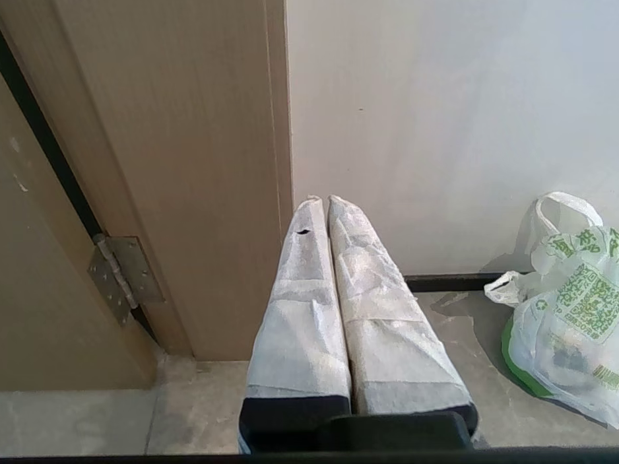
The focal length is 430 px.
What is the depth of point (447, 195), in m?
0.722
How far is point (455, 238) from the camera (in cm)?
80.6
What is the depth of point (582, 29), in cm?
52.4
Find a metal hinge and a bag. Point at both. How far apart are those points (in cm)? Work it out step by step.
Metal hinge: pixel (118, 270), depth ~ 62.3 cm
Bag: pixel (585, 331), depth ~ 65.7 cm
Difference in the image plane ~ 70.8 cm
Depth difference = 65.7 - 62.3 = 3.4 cm
Distance = sqrt(difference in the image plane**2 + depth difference**2) = sqrt(70.8**2 + 3.4**2) = 70.9 cm
